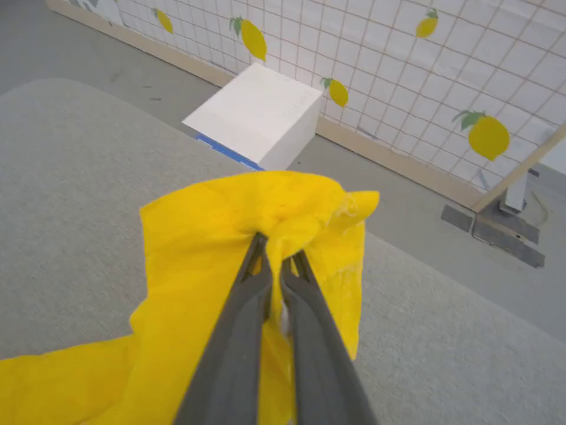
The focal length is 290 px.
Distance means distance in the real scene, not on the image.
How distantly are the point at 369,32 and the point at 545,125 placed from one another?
1.192ft

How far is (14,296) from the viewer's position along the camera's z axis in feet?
0.74

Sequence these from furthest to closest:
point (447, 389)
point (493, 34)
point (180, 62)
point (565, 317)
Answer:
1. point (180, 62)
2. point (565, 317)
3. point (493, 34)
4. point (447, 389)

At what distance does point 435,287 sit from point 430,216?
0.52 meters

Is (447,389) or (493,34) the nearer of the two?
(447,389)

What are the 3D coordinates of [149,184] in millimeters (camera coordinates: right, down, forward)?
(-142, -30, 301)

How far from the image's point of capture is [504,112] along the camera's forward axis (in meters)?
0.55

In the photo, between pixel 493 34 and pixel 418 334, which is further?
pixel 493 34

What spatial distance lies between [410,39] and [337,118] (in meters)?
0.26

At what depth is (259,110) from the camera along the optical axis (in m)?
0.69

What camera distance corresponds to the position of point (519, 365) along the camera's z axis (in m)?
0.24

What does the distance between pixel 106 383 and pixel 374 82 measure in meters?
0.69

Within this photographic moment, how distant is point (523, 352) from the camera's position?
0.823 feet

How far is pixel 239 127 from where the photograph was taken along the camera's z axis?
66.1 cm

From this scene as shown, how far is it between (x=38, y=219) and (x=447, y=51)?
2.197 ft

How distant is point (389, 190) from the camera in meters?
0.77

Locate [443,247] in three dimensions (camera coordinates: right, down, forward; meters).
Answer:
(0.375, 0.081, 0.702)

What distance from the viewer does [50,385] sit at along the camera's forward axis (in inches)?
6.90

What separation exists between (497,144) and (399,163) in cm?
21.5

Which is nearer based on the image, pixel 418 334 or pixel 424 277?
pixel 418 334

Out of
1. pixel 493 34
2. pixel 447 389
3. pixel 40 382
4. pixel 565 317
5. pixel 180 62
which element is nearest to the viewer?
pixel 40 382

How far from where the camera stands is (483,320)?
0.26 metres

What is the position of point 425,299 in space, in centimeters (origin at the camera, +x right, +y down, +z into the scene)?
(12.7, 7.8, 26.6)
